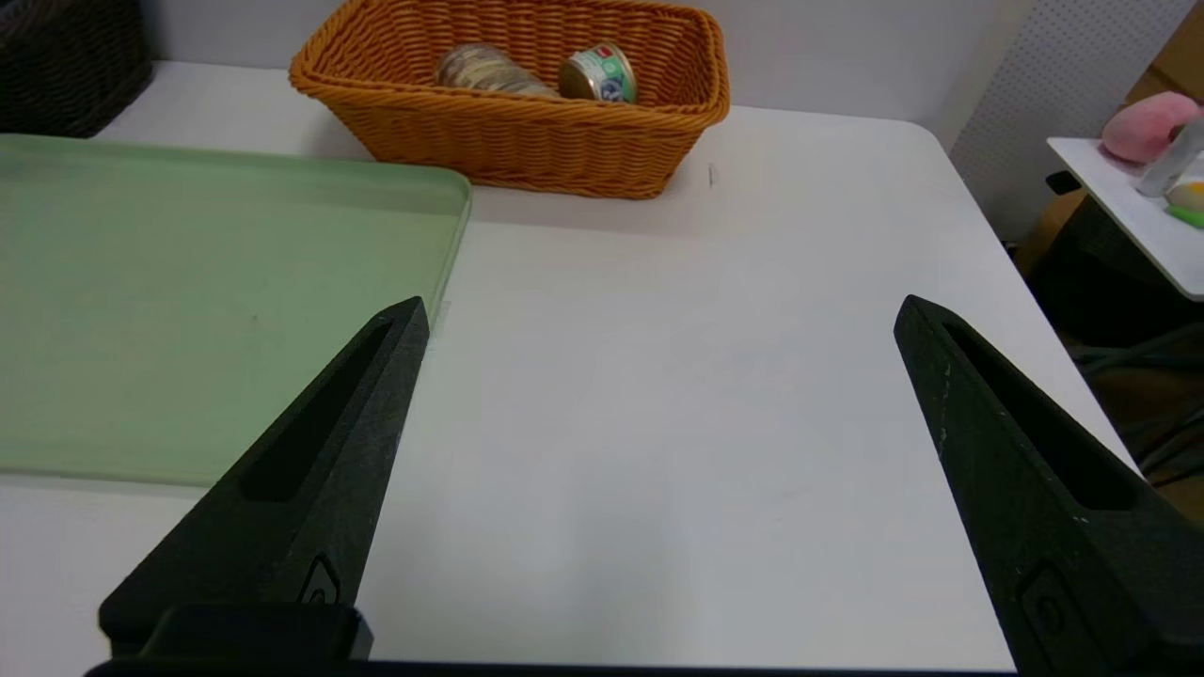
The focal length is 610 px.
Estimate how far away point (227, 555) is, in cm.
6.9
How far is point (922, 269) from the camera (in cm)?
44.2
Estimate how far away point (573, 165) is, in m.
0.442
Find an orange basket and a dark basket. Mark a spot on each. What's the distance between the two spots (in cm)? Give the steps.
Orange basket: at (599, 149), depth ≈ 42.3 cm
Dark basket: at (72, 40), depth ≈ 44.5 cm
Offset across the image ≈ 39.5 cm
Depth offset = 44.5 - 42.3 = 2.2 cm
Distance = sqrt(offset across the image^2 + depth offset^2) = sqrt(39.5^2 + 2.2^2) = 39.6 cm
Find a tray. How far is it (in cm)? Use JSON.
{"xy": [202, 264], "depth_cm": 38.9}
